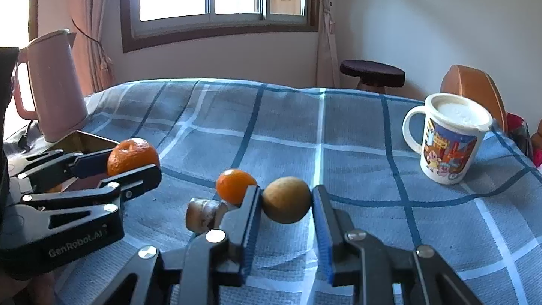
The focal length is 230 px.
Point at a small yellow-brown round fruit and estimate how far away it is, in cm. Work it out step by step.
Location: (287, 197)
Edges: (286, 176), (286, 223)
Size in the image = 223 - 176 = 47 px
Real size ≈ 2.4 cm
Depth = focal length × real size / size in the image = 230 × 2.4 / 47 = 11.7 cm
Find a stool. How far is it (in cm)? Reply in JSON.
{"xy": [375, 75], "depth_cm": 183.0}
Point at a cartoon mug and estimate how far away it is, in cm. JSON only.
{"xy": [456, 123], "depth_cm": 20.2}
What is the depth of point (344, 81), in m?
2.397
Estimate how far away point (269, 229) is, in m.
0.196
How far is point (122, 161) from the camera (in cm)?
14.0
